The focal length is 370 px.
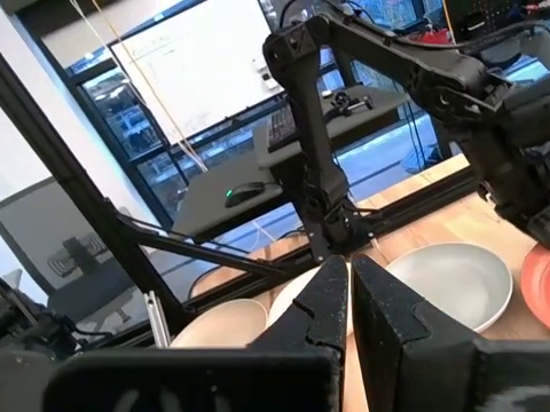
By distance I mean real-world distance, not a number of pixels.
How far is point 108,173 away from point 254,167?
2778mm

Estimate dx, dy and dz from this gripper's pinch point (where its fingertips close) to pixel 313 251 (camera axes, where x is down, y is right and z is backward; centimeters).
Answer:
(7.3, 5.8, -64.3)

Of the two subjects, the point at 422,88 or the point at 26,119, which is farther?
the point at 26,119

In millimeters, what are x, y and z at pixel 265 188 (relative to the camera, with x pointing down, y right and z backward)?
(-51, -25, -1089)

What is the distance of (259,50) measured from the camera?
3.16m

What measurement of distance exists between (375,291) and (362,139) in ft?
3.21

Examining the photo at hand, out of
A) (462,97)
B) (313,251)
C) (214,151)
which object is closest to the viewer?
(462,97)

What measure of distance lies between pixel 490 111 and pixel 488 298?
0.840ft

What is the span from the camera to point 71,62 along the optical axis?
3470 mm

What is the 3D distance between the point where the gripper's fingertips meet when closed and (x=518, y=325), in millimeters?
434

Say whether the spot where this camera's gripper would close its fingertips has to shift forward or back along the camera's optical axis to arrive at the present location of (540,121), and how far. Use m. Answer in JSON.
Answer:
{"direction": "forward", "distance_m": 0.239}

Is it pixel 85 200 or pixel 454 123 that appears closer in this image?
pixel 454 123

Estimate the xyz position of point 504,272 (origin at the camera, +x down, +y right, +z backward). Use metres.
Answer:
(0.090, 0.308, -0.468)

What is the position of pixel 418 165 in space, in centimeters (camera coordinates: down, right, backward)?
(-32.0, 113.4, -283.1)

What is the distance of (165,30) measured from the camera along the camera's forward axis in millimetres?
3168

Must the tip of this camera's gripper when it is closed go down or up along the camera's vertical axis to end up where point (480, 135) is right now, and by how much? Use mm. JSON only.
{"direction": "up", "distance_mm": 98}

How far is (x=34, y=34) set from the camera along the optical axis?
3.40 metres

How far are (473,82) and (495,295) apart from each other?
27.7cm

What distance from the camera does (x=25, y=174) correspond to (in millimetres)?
2900

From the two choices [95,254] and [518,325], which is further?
[95,254]

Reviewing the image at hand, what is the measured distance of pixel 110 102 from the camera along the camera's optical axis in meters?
3.55

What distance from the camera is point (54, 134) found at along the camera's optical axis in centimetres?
63.3

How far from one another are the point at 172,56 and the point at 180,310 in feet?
9.68

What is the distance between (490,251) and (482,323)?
0.11m

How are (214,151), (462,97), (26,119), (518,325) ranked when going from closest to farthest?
(462,97)
(518,325)
(26,119)
(214,151)

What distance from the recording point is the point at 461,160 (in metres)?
0.83

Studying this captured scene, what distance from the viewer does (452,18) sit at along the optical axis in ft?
6.58
